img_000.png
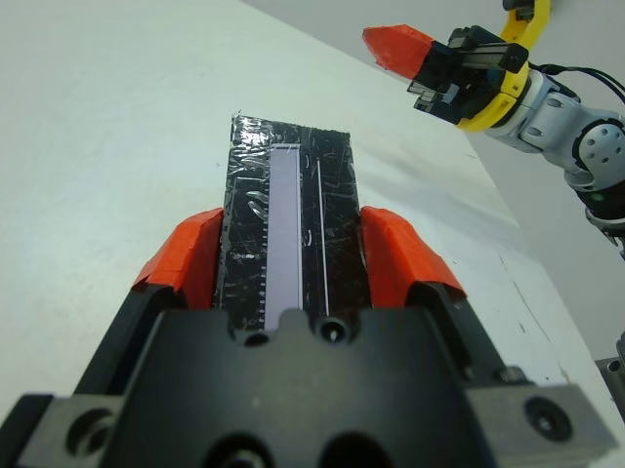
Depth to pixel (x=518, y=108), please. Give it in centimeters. 23.7 cm
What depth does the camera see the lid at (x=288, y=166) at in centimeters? 13.0 cm
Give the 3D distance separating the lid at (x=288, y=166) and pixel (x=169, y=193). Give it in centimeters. 9.6 cm
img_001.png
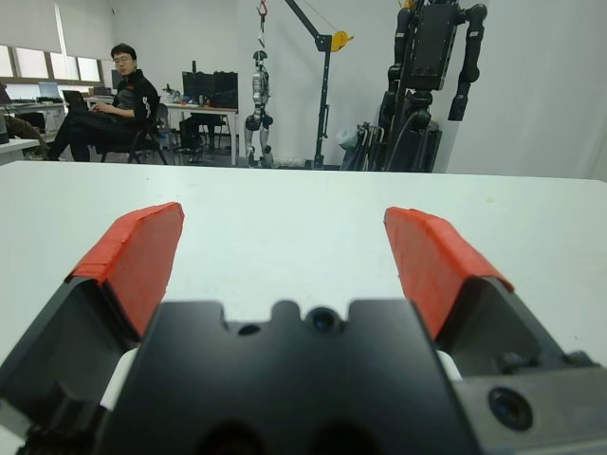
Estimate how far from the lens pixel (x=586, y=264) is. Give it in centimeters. 29.8 cm
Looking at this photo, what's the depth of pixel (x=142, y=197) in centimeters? 46.5 cm
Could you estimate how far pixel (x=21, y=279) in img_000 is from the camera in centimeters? 12.4 cm
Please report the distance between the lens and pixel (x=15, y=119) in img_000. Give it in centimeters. 18.5 cm
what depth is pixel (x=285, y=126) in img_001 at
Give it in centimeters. 336.6 cm
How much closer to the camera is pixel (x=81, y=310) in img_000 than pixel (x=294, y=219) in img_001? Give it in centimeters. 27.0 cm
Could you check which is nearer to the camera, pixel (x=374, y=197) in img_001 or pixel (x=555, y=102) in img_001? pixel (x=374, y=197) in img_001
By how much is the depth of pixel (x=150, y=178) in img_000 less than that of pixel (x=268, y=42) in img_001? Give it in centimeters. 284.5 cm
